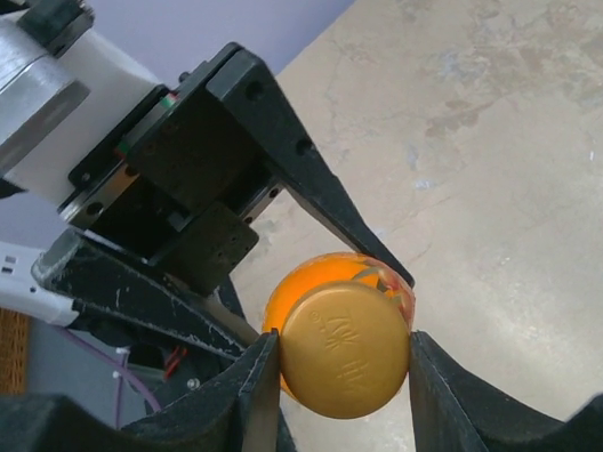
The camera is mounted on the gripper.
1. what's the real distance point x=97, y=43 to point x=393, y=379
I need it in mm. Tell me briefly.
Looks like 141 millimeters.
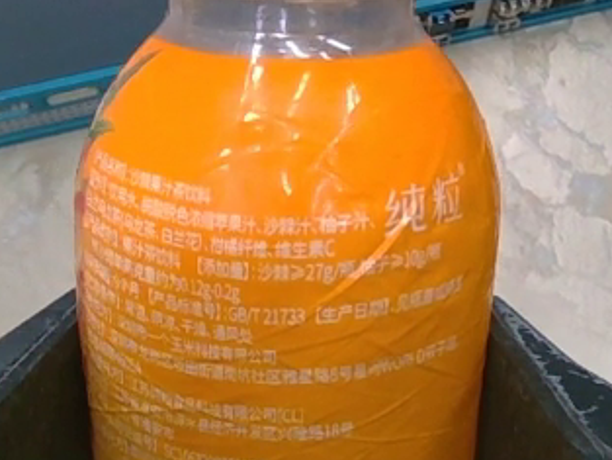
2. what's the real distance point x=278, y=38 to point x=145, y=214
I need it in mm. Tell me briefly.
Looks like 27 millimeters.
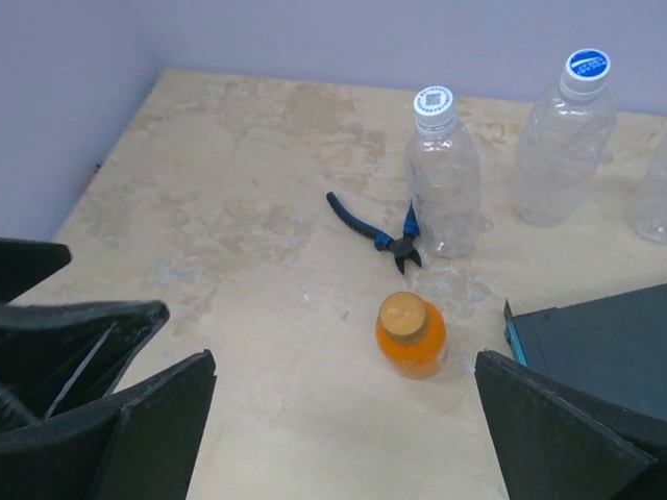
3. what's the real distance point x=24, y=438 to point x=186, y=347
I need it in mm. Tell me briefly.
Looks like 489 millimeters.
